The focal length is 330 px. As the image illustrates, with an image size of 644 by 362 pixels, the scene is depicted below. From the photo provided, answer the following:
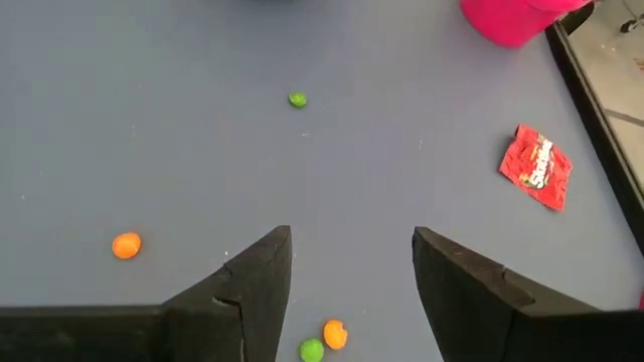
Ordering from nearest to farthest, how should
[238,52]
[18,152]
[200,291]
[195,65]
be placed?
1. [200,291]
2. [18,152]
3. [195,65]
4. [238,52]

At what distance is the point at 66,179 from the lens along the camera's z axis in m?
0.193

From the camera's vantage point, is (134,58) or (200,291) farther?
(134,58)

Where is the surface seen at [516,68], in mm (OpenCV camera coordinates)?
(253, -149, 424)

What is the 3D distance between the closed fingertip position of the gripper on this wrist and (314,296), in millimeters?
115

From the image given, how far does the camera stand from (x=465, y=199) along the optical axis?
0.952 feet

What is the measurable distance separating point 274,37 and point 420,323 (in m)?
0.270

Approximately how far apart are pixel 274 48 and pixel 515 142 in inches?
10.20

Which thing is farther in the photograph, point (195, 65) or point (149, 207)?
point (195, 65)

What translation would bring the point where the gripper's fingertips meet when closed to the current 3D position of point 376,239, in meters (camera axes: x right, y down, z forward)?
(0.029, 0.024, 0.134)

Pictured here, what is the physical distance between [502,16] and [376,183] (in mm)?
313

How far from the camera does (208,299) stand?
5.9 cm

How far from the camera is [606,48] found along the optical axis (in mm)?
2764

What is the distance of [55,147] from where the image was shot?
7.83 inches

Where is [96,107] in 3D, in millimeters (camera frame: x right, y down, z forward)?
(-154, -51, 218)

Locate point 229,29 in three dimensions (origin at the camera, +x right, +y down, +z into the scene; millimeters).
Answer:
(-84, -137, 289)

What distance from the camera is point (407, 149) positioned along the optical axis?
29.4 centimetres

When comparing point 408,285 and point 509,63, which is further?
point 509,63

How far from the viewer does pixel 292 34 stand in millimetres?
313

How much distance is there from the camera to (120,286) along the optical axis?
0.178 m

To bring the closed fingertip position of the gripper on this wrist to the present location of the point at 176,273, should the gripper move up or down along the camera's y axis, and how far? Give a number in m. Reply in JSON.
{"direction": "down", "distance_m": 0.034}

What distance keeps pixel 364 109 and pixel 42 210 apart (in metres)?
0.244

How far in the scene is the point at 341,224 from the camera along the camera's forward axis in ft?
0.784

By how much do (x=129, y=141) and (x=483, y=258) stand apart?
22.1cm

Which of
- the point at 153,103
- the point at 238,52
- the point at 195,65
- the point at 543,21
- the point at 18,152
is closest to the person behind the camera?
the point at 18,152

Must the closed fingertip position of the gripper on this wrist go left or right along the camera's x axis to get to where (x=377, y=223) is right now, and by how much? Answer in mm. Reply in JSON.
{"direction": "right", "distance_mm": 31}

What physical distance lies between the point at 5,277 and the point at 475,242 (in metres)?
0.308
